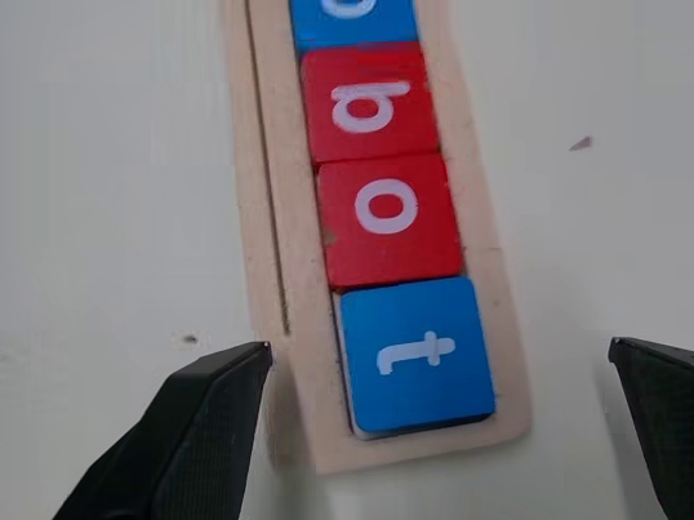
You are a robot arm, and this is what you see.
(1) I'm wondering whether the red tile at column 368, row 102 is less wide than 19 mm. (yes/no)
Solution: No.
